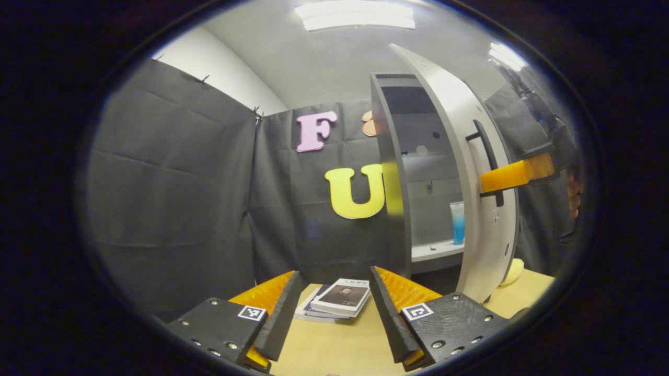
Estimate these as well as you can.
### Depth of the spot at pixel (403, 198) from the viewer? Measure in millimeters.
~365 mm

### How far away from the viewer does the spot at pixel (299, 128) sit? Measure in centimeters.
~106.0 cm

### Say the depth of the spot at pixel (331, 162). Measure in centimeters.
~98.4 cm

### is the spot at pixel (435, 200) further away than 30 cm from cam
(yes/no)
yes

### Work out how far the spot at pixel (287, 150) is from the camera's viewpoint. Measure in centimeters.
~103.5 cm

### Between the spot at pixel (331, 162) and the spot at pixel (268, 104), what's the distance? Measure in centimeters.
~150.6 cm

